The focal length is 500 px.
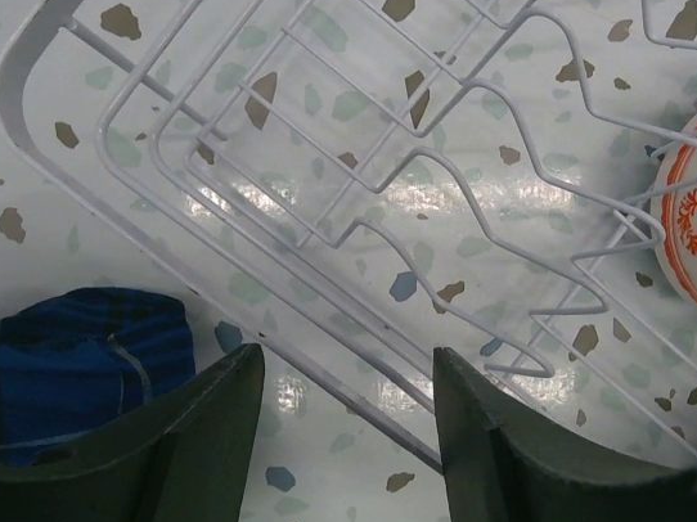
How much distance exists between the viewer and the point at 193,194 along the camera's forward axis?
0.244m

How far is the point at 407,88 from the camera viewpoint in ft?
0.791

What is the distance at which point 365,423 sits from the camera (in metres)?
0.247

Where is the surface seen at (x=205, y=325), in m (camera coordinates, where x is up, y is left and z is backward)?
(-0.032, 0.069, -0.246)

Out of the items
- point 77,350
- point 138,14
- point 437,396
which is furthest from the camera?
point 138,14

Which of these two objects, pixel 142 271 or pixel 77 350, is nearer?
pixel 77 350

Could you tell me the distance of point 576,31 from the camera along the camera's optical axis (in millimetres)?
239

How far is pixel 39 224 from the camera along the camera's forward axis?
0.245 metres

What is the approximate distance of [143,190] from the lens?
0.803 ft

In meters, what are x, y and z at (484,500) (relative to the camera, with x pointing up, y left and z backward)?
(-0.041, -0.023, -0.083)

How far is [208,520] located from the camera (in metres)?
0.099

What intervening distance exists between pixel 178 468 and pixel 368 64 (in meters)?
0.206

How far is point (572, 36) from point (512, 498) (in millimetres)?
215

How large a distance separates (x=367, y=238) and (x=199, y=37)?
0.123 meters

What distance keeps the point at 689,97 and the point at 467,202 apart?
123 millimetres

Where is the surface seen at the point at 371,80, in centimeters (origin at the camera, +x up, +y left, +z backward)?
(8.6, -1.1, -24.1)

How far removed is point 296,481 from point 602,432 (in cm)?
15.8

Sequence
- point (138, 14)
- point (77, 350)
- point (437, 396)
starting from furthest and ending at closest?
point (138, 14) > point (77, 350) > point (437, 396)

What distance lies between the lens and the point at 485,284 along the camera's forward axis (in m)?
0.244

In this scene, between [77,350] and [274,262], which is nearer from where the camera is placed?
[77,350]

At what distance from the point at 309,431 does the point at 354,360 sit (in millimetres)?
42

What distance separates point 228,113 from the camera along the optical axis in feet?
0.795

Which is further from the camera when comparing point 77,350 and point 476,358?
point 476,358
